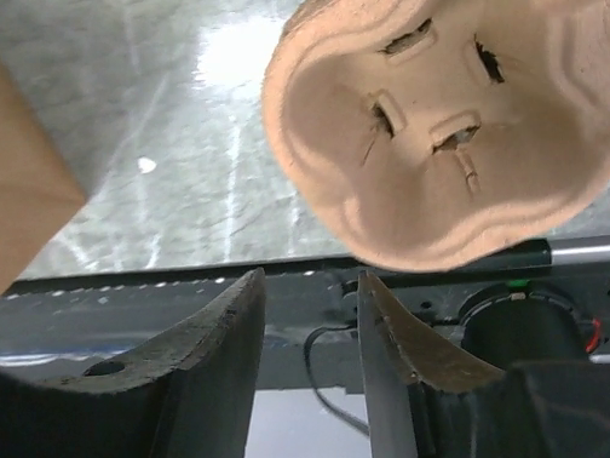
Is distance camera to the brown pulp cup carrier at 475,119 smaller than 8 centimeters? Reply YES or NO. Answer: NO.
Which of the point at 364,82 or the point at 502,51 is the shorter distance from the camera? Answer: The point at 502,51.
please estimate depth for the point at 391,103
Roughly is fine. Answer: Around 19 centimeters.
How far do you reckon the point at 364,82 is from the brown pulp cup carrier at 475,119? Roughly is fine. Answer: Around 5 centimeters.
